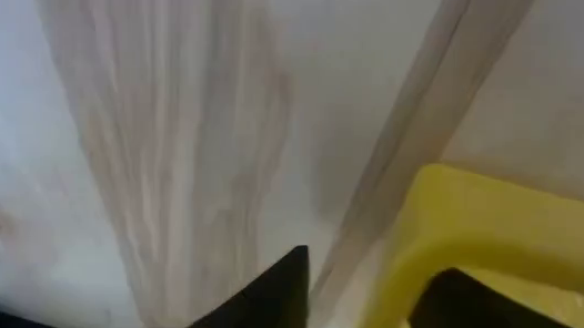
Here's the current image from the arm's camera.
alignment move for the yellow basket @ (479,224) (millimetres)?
Answer:
24 mm right, 24 mm up.
